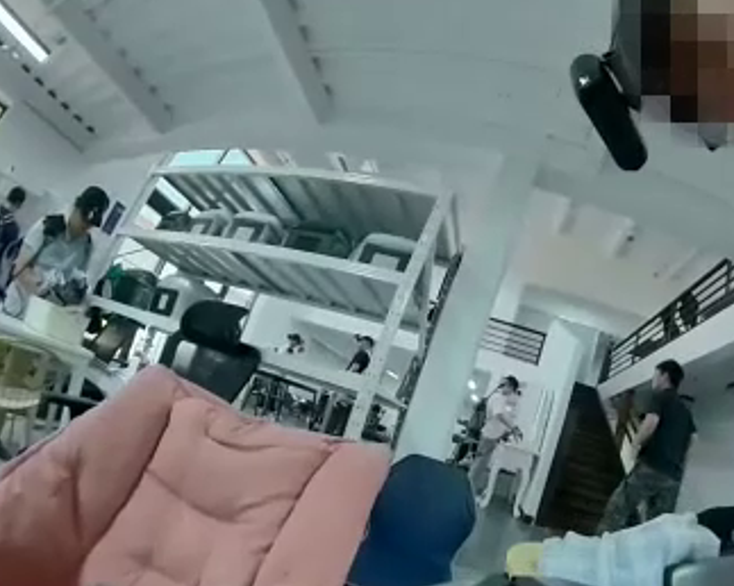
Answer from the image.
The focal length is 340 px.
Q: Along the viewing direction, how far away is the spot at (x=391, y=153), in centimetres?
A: 259.0 cm
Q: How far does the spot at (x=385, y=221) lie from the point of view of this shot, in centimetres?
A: 191.8 cm
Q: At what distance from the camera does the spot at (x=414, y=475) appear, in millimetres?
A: 1260 mm
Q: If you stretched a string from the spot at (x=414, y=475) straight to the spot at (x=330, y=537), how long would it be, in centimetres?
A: 90.3 cm
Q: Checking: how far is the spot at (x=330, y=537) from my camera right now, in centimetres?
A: 46.7 cm
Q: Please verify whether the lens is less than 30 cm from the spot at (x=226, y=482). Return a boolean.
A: false
